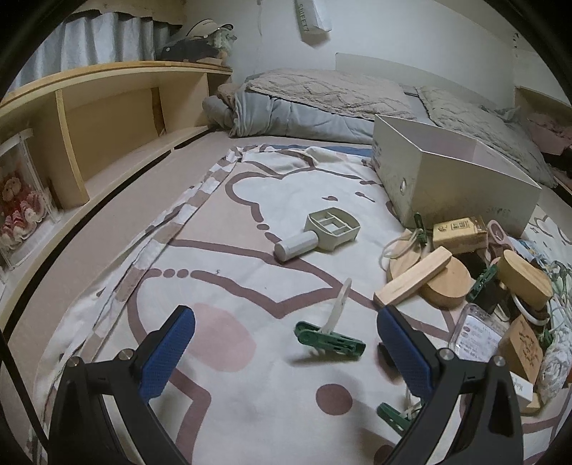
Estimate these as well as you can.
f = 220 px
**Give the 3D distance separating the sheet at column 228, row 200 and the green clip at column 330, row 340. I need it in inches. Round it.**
9 inches.

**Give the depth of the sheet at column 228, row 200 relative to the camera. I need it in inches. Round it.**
11 inches.

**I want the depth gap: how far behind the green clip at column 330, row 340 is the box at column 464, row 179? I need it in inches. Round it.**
3 inches.

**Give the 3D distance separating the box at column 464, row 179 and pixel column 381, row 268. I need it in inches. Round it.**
7 inches.

